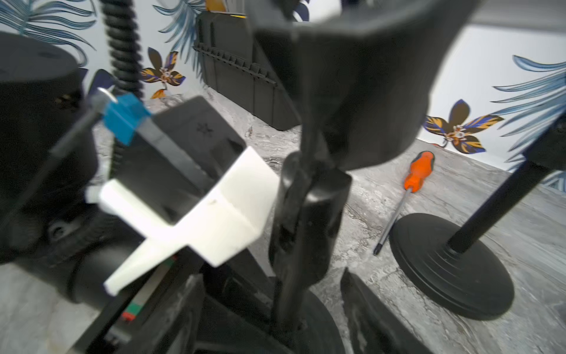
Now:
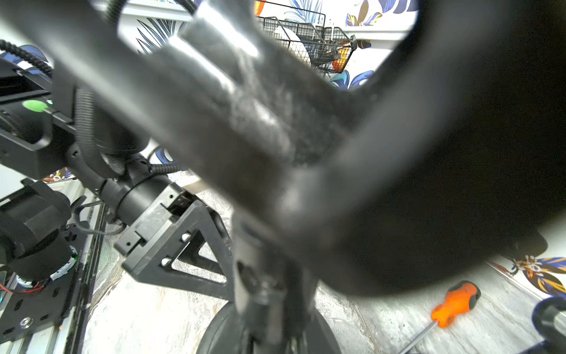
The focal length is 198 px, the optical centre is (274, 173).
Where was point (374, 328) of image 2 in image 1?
[361, 210]
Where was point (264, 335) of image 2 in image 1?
moved
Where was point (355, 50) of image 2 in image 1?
out of view
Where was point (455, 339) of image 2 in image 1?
[426, 198]
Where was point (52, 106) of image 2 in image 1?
out of view
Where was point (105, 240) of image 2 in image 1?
out of view
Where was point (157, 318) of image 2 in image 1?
hidden
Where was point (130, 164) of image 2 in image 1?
moved
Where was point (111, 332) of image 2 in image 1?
out of view
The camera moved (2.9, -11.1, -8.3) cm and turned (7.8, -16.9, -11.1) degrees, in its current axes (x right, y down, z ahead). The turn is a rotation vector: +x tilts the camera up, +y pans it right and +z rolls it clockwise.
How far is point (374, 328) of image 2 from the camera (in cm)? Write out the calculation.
Same point in image 1: (361, 210)
Lens distortion: small, but non-square pixels can throw off triangulation
Depth by eye ≈ 30.9 cm
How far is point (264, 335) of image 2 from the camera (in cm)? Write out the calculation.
Same point in image 1: it moved, so can't triangulate
Depth by eye ≈ 6.0 cm
